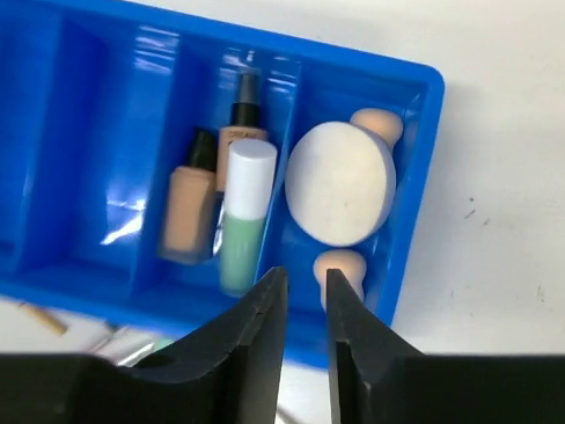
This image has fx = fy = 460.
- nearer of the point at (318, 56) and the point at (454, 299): The point at (318, 56).
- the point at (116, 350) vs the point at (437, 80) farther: The point at (116, 350).
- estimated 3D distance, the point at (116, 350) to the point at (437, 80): 12.6 inches.
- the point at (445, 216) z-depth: 13.8 inches.
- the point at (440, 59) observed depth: 13.6 inches.
